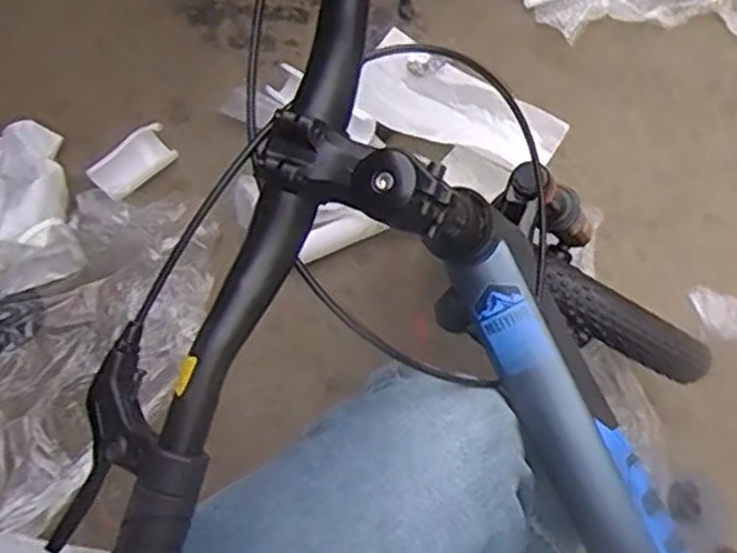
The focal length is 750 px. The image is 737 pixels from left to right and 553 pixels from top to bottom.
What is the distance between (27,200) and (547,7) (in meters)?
0.92

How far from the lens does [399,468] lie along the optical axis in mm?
433

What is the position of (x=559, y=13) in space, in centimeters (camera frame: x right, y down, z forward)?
(32.5, -44.5, 125.3)

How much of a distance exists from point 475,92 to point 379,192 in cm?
93.3

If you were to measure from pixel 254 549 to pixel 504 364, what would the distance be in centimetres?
19.2

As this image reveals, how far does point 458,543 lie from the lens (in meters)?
0.44

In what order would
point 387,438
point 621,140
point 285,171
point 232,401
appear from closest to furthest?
point 285,171, point 387,438, point 232,401, point 621,140

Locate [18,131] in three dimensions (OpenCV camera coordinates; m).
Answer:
(-0.540, -0.223, 1.165)

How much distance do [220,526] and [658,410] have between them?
28.89 inches

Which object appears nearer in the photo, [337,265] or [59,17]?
[337,265]

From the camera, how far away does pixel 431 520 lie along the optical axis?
1.417ft

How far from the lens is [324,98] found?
0.39 m

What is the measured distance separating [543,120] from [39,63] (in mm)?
840

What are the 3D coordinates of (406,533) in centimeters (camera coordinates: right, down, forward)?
(2.2, 14.9, 43.1)

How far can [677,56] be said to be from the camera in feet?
4.28

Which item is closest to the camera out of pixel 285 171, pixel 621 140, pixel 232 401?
pixel 285 171

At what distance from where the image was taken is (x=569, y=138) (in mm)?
1214

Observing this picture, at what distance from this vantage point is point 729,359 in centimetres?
101.5

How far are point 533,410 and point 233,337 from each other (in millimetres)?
206

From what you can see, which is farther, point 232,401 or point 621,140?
point 621,140

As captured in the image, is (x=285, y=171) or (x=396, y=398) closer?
(x=285, y=171)

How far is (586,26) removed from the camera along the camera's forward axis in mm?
1300

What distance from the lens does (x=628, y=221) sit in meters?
1.13
